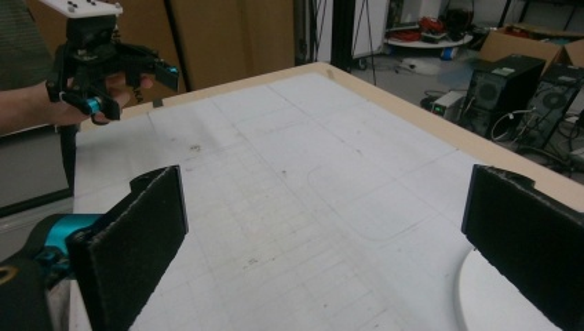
Q1. How far does the camera sit from the spot at (360, 203)? (Unit: metres) Round it.
A1. 0.4 meters.

Q2. How far does the camera sit from the spot at (387, 65)? (Unit: metres) Round it.
A2. 2.4 meters.

Q3. How far does the camera sit from the spot at (393, 17)? (Unit: metres) Round it.
A3. 2.5 meters.

